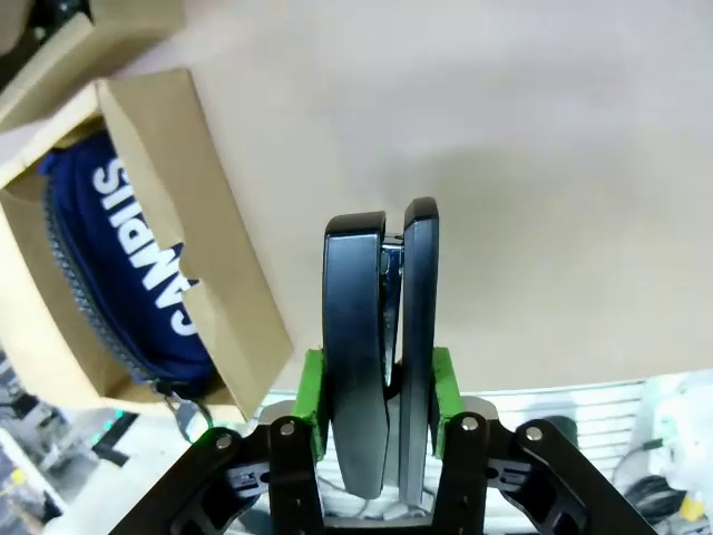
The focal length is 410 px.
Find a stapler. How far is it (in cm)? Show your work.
Position in the image: (379, 323)
Endpoints: (324, 347), (432, 351)
Apparent size = sqrt((432 - 324)^2 + (351 - 347)^2) = 108 px
Actual size ≈ 3.3 cm
Depth = focal length * actual size / apparent size = 410 * 3.3 / 108 = 12.5 cm
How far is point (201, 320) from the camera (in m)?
0.239
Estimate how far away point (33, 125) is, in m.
0.302
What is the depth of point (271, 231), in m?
0.288
